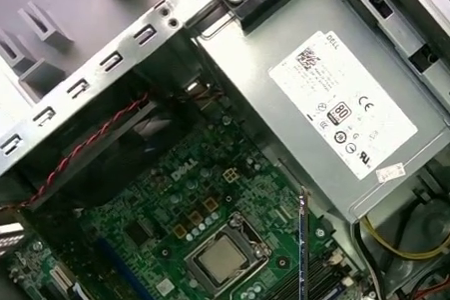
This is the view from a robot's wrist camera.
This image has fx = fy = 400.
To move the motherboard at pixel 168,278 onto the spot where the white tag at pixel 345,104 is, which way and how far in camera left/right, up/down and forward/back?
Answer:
Right by 5.4 inches, up by 5.1 inches, back by 5.4 inches.
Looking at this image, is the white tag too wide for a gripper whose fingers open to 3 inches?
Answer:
No.
